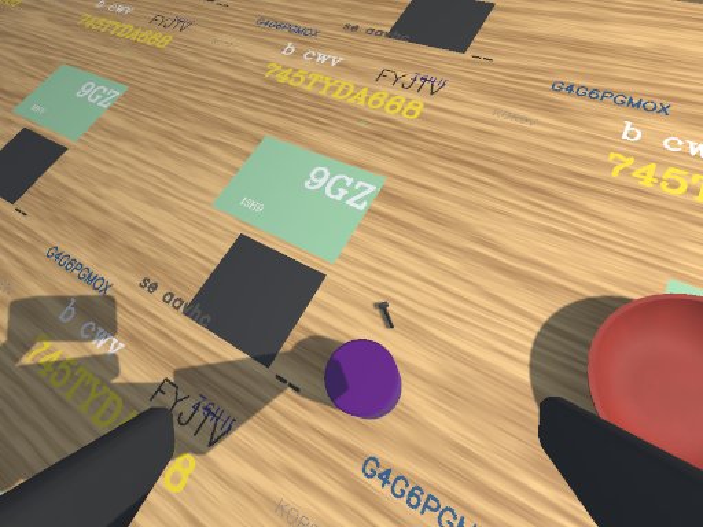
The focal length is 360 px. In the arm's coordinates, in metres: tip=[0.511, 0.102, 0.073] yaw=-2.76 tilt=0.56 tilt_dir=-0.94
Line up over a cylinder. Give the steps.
Cylinder: pixel (363, 379)
Going straight down, the gripper lands at: (391, 429)
Gap right in the picture ≈ -0.011 m
Gap up in the picture ≈ 0.025 m
Picture right, in the arm's axes = (cos(yaw), sin(yaw)) = (cos(-2.76), sin(-2.76)) = (-0.928, -0.372)
Picture up, in the arm's axes = (-sin(yaw), cos(yaw)) = (0.372, -0.928)
Move = gap right * picture right + gap up * picture up = -0.011 * (-0.928, -0.372) + 0.025 * (0.372, -0.928) = (0.020, -0.019) m
Target = tip + move = (0.511, 0.102) + (0.020, -0.019) = (0.531, 0.083) m
Distance to move = sqrt(0.020^2 + (-0.019)^2) = 0.028 m
Lined up before the move (within 0.02 m)? 0.028 >= 0.02, so no
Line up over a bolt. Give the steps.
Bolt: pixel (386, 313)
Going straight down, the gripper lands at: (391, 429)
Gap right in the picture ≈ 0.002 m
Gap up in the picture ≈ 0.075 m
Picture right, in the arm's axes = (cos(yaw), sin(yaw)) = (cos(-2.76), sin(-2.76)) = (-0.928, -0.372)
Picture up, in the arm's axes = (-sin(yaw), cos(yaw)) = (0.372, -0.928)
Move = gap right * picture right + gap up * picture up = 0.002 * (-0.928, -0.372) + 0.075 * (0.372, -0.928) = (0.026, -0.070) m
Target = tip + move = (0.511, 0.102) + (0.026, -0.070) = (0.537, 0.032) m
Distance to move = sqrt(0.026^2 + (-0.070)^2) = 0.075 m
Lined up before the move (within 0.02 m)? 0.075 >= 0.02, so no
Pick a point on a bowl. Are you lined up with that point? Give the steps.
Bowl: pixel (652, 372)
Going straight down, the gripper lands at: (391, 429)
Gap right in the picture ≈ 0.157 m
Gap up in the picture ≈ 0.026 m
Picture right, in the arm's axes = (cos(yaw), sin(yaw)) = (cos(-2.76), sin(-2.76)) = (-0.928, -0.372)
Picture up, in the arm's axes = (-sin(yaw), cos(yaw)) = (0.372, -0.928)
Move = gap right * picture right + gap up * picture up = 0.157 * (-0.928, -0.372) + 0.026 * (0.372, -0.928) = (-0.136, -0.083) m
Target = tip + move = (0.511, 0.102) + (-0.136, -0.083) = (0.375, 0.019) m
Distance to move = sqrt((-0.136)^2 + (-0.083)^2) = 0.159 m
Lined up (within 0.02 m)? 0.159 >= 0.02, so no
